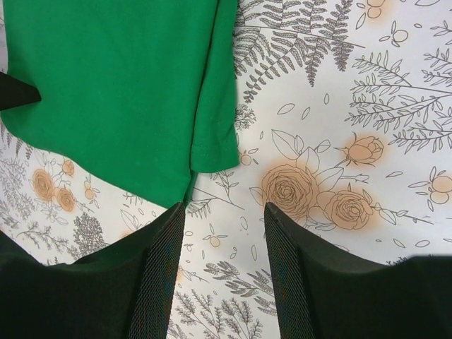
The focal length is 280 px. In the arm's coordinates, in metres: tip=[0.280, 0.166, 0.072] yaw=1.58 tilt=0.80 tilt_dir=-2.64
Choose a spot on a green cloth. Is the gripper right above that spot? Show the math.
Green cloth: at (132, 77)
Spot straight below the gripper: (261, 185)
Offset right in the picture ~ -0.103 m
Offset up in the picture ~ 0.080 m
Picture right, in the arm's axes = (cos(yaw), sin(yaw)) = (cos(1.58), sin(1.58)) = (-0.009, 1.000)
Picture up, in the arm's axes = (-sin(yaw), cos(yaw)) = (-1.000, -0.009)
Move = offset right * picture right + offset up * picture up = -0.103 * (-0.009, 1.000) + 0.080 * (-1.000, -0.009) = (-0.079, -0.104) m
Target = tip + move = (0.280, 0.166) + (-0.079, -0.104) = (0.201, 0.062) m
Length of the move = sqrt((-0.079)**2 + (-0.104)**2) = 0.131 m
Lined up (within 0.02 m)? 0.131 >= 0.02, so no
